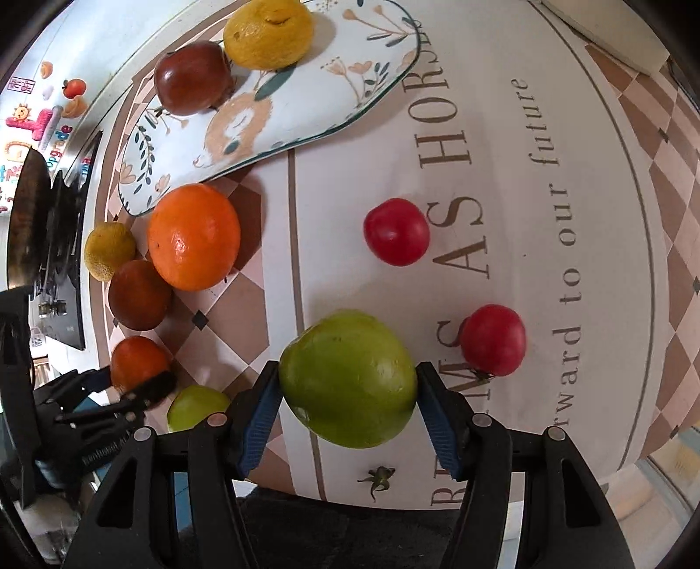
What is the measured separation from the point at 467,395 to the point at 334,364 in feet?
0.26

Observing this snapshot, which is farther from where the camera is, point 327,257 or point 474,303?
point 327,257

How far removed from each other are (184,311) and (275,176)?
121 millimetres

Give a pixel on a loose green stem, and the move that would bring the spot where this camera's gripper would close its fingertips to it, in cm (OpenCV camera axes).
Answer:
[378,477], offset (1.8, 7.5, 1.0)

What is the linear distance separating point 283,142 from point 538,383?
193 millimetres

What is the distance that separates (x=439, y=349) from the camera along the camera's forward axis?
0.13m

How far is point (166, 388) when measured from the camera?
0.519 ft

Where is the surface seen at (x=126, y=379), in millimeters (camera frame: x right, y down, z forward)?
(-166, 61, 144)

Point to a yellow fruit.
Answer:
[269, 32]

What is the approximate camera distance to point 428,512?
0.423 ft

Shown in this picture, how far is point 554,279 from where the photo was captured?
10.8cm

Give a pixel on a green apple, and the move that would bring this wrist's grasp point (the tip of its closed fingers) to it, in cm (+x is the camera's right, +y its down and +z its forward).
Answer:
(347,376), offset (-0.1, -0.9, -3.9)

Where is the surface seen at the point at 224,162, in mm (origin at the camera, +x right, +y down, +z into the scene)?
(-79, -87, 144)

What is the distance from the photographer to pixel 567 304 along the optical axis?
0.347 ft

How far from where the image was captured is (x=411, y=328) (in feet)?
0.43

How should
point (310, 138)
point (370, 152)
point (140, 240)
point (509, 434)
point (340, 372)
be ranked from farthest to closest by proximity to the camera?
point (140, 240), point (370, 152), point (310, 138), point (340, 372), point (509, 434)

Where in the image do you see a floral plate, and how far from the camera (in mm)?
(306,101), 134 mm

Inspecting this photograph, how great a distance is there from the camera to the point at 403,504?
13.5cm

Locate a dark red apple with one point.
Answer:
[192,79]

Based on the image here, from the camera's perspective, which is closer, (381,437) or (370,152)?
(381,437)

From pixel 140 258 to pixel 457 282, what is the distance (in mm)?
264

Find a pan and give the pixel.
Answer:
(28, 226)

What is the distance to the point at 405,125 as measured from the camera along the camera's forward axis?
0.414 ft
